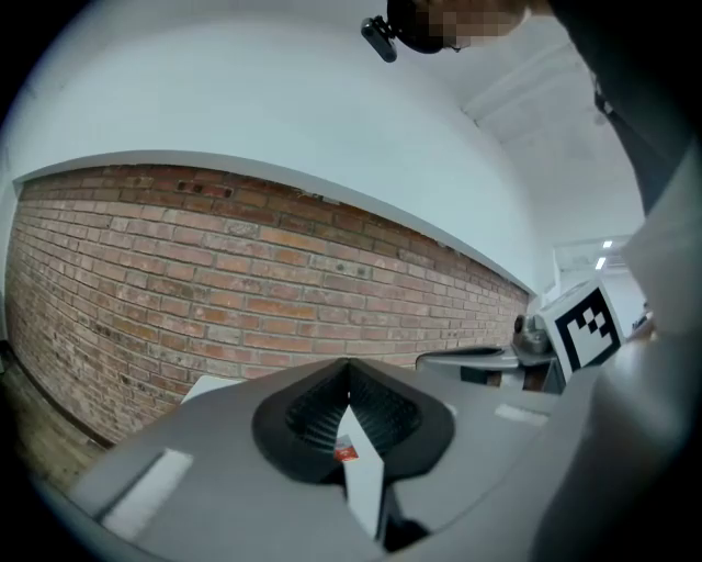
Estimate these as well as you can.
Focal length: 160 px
Is point column 399, row 343 less than 40 centimetres from the camera? Return a boolean.

False

Please compute the straight-line distance between point column 420, row 345 and point column 385, row 136. Report lengths in centimeters. Round it.

91

Distance of point column 282, row 216 from the lens? Report lengths in centimeters. Round it.

51

Quick one: depth of point column 385, row 136? Report lengths in centimeters. Round it.

51

Quick one: depth of point column 403, row 181? Report lengths in centimeters. Round it.

53

Quick one: depth of point column 399, row 197? Report lengths in centimeters. Round it.

52

